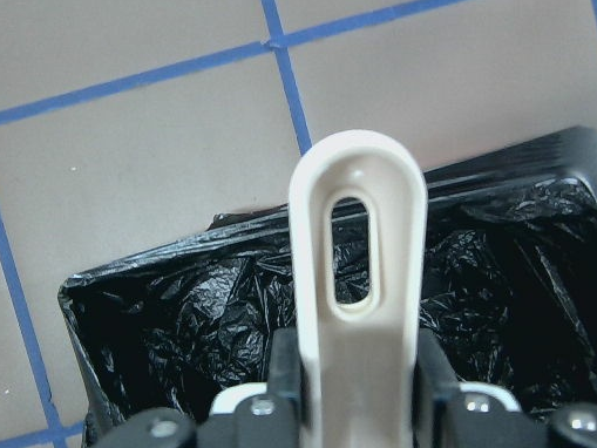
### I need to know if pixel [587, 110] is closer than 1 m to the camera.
yes

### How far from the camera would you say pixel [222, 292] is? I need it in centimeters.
38.3 cm

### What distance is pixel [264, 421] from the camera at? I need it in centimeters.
10.5 cm

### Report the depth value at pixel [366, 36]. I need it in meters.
0.404 m

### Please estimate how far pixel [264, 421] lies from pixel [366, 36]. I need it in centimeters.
35.2 cm

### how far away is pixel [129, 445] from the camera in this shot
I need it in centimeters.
9.8 cm

